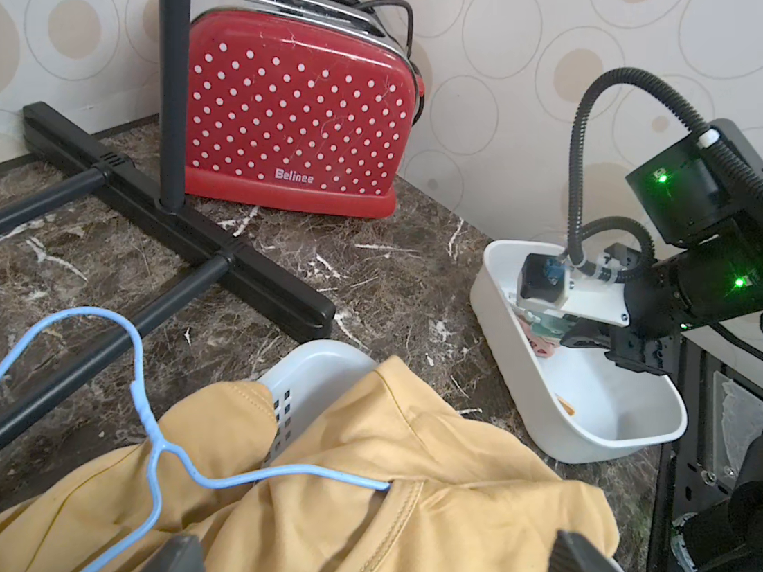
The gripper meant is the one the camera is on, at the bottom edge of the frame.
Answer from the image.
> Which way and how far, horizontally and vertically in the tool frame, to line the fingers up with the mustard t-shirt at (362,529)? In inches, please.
Shift 0.2 inches to the left and 3.8 inches down.
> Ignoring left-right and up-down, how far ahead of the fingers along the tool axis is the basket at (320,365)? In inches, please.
Around 8.0 inches to go.
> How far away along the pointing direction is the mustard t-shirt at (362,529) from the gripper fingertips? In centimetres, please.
The mustard t-shirt at (362,529): 8.2 centimetres.
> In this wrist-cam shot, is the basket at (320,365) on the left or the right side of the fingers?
Left, I think.
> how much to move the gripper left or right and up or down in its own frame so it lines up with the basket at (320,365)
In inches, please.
To line the gripper up with the basket at (320,365) in its own frame, it should move 1.5 inches to the left and 3.8 inches down.
